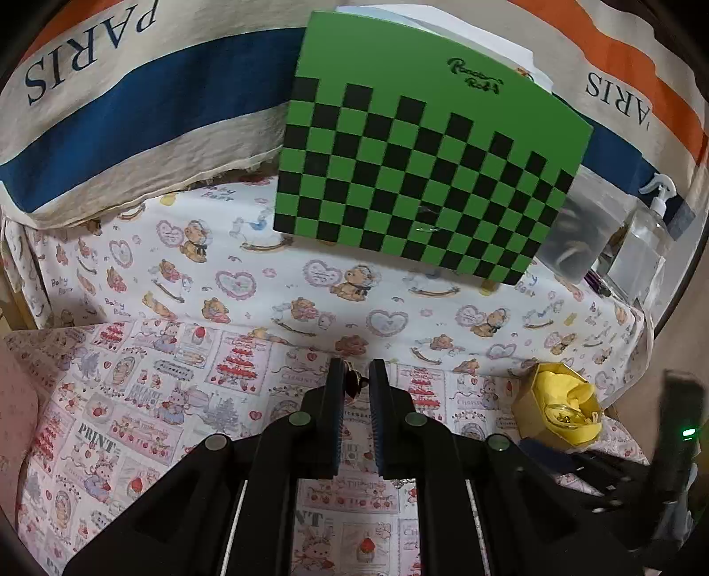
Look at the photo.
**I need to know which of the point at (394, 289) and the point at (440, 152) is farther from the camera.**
point at (394, 289)

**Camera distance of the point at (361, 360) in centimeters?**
25.6

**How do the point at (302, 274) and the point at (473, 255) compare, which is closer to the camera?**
point at (473, 255)

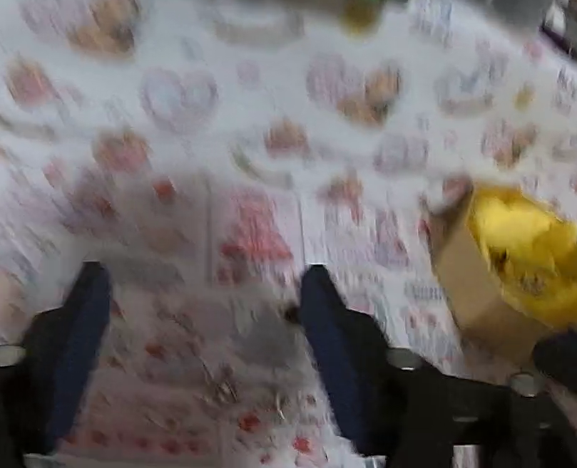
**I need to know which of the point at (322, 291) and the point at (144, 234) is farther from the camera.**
point at (144, 234)

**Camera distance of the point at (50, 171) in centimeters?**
20.0

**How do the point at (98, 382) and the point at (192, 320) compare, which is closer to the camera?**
point at (98, 382)

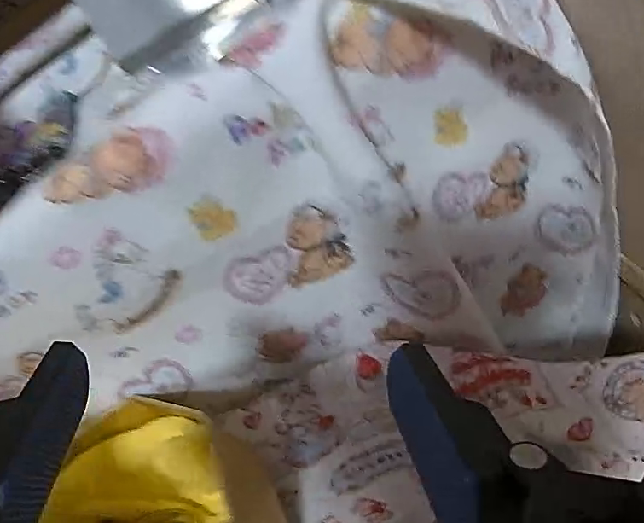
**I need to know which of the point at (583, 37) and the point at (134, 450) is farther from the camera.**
point at (134, 450)

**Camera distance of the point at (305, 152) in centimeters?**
18.5

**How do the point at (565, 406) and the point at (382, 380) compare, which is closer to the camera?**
point at (565, 406)

